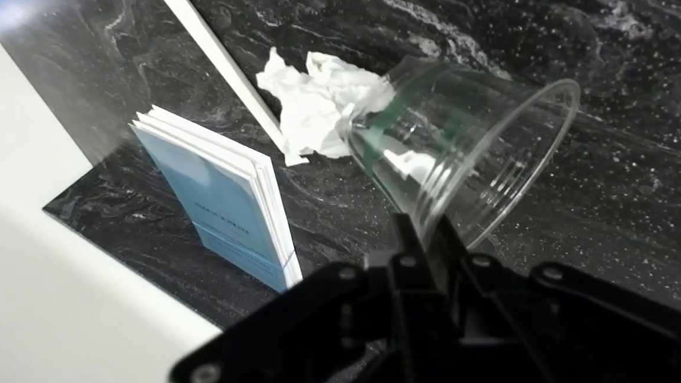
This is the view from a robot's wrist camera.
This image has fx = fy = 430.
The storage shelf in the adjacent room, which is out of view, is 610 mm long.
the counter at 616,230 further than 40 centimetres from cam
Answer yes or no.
No
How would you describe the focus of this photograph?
The image is somewhat soft and slightly blurry overall.
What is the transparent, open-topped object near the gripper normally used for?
It is normally used for holding beverages.
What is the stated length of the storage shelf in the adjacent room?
610 mm.
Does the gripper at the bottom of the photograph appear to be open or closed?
Mostly closed.
